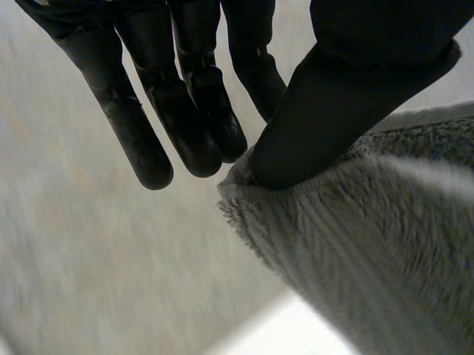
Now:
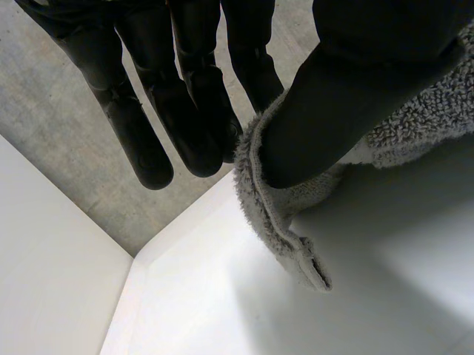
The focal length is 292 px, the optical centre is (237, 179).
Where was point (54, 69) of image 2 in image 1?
[53, 246]
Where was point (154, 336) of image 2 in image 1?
out of view
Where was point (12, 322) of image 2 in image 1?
out of view
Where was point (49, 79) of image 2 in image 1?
[46, 255]
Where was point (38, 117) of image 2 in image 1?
[22, 293]
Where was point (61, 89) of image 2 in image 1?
[54, 266]
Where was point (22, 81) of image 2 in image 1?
[18, 256]
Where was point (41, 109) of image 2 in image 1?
[29, 284]
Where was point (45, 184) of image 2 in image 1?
out of view
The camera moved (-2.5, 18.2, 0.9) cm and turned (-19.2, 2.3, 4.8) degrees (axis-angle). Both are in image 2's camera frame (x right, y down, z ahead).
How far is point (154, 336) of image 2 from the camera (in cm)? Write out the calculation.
Same point in image 1: out of view, so can't triangulate
Depth ≈ 29.4 cm
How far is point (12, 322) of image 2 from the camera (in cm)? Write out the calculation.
Same point in image 1: out of view, so can't triangulate
Depth ≈ 31.5 cm
